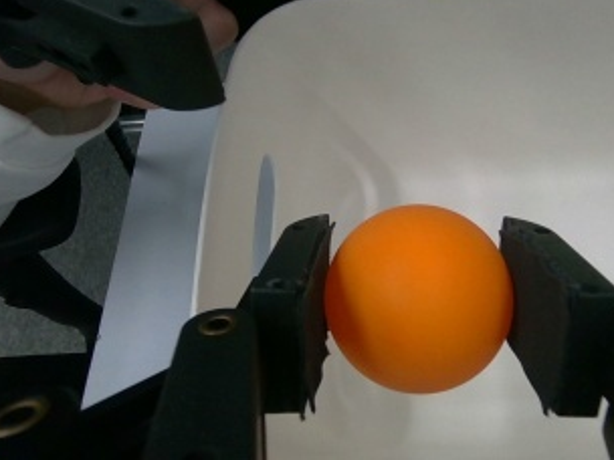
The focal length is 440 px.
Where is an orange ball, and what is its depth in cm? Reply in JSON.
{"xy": [417, 289], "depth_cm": 7.5}
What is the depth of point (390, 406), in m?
0.252
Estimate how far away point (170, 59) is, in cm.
8.3
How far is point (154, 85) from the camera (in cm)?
8.9
